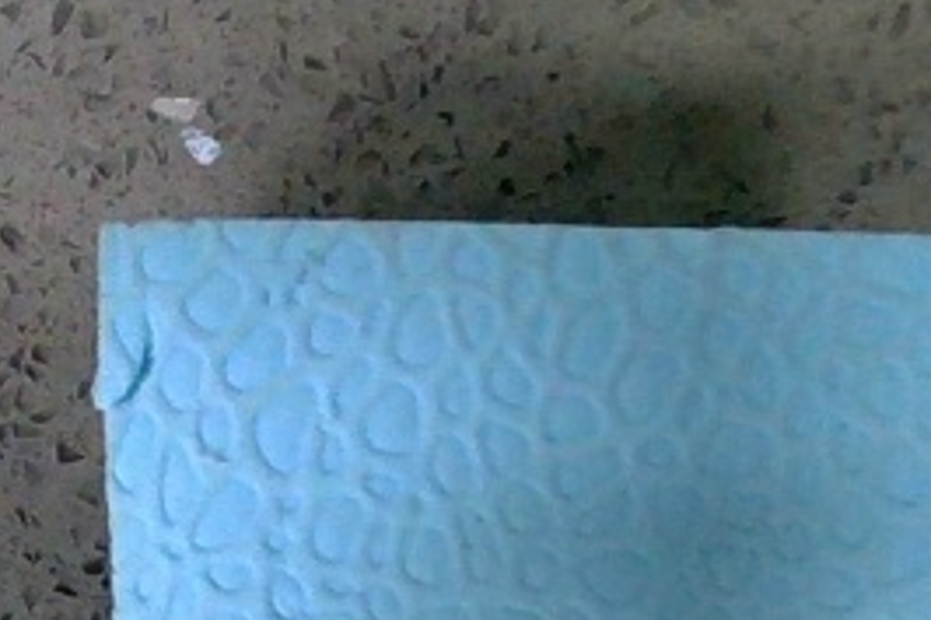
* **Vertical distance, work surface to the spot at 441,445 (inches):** 2
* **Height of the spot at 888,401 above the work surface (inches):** 2
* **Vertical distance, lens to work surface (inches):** 5
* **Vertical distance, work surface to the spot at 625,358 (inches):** 2
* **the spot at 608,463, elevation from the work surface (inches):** 2
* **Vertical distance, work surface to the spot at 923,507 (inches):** 2
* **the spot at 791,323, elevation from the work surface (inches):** 2
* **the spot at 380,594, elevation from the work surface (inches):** 2
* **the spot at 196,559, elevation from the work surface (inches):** 2
